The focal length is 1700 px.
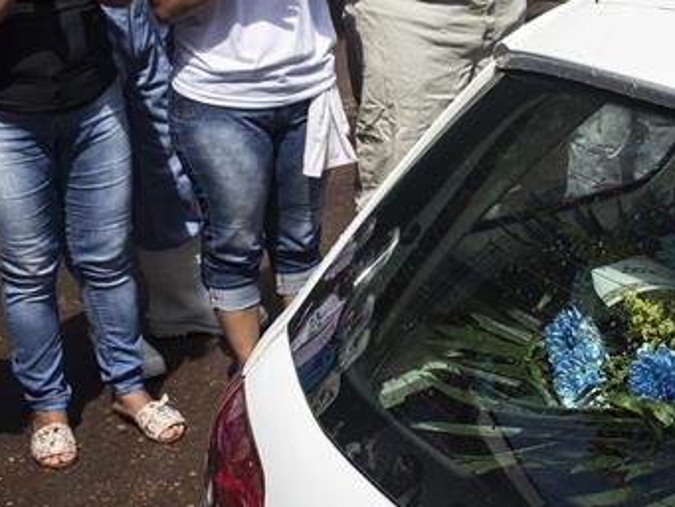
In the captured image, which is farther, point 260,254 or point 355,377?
point 260,254

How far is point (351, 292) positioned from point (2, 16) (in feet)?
6.59

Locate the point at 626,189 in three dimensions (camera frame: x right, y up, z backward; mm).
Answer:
(418, 93, -2431)

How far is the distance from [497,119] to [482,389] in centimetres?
45

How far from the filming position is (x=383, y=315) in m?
2.59

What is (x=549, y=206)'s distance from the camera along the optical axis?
2541mm

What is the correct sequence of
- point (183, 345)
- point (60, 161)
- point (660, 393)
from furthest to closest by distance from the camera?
point (183, 345), point (60, 161), point (660, 393)

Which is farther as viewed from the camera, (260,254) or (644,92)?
(260,254)

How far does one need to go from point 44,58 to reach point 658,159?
252 centimetres

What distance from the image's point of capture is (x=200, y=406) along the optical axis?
17.1 ft

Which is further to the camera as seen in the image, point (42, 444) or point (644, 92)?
point (42, 444)

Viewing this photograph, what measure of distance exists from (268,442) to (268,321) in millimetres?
3089

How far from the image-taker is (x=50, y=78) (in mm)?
4532

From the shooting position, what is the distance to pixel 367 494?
2.34 metres

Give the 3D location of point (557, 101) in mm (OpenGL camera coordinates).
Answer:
(330, 228, -2533)

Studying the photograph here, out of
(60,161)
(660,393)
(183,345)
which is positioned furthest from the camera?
(183,345)

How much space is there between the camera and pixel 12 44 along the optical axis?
4494mm

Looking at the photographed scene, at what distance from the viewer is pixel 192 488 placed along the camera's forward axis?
476 centimetres

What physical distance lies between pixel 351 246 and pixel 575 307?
1.59 ft

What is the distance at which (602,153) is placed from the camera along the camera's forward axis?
2.51m

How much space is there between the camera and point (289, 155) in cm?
481

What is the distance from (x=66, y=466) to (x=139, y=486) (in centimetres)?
25

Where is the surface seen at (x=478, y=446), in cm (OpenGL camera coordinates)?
(19, -26, -232)
